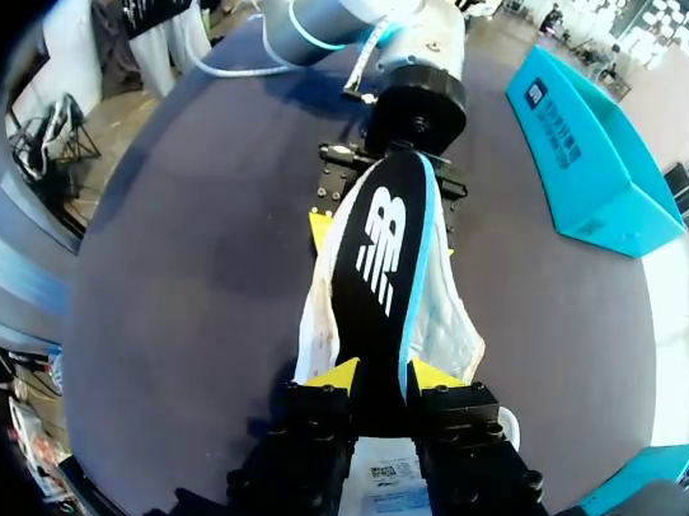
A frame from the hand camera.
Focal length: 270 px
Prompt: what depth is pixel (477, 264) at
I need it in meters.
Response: 0.255 meters

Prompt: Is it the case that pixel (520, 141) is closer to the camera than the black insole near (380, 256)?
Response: Nope

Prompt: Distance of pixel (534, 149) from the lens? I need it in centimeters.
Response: 33.3 centimeters

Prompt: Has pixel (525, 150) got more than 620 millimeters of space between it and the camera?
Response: Nope

